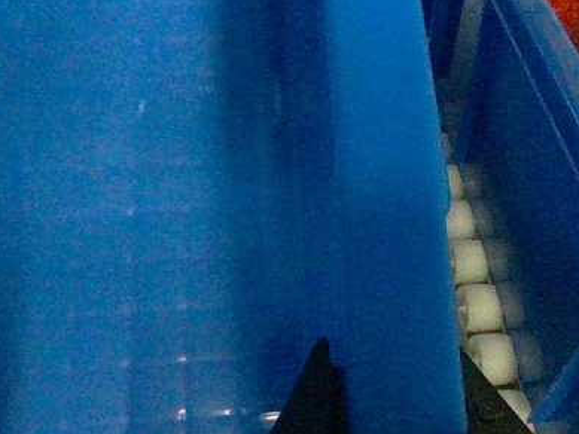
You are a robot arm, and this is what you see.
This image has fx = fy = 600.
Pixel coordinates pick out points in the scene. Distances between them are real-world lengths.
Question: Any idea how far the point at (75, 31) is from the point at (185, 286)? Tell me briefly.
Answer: Somewhere around 131 mm.

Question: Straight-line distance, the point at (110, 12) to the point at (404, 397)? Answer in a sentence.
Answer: It's about 258 mm.

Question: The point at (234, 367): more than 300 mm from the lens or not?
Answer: no

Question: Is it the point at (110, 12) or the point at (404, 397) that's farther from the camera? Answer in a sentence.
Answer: The point at (110, 12) is further away.

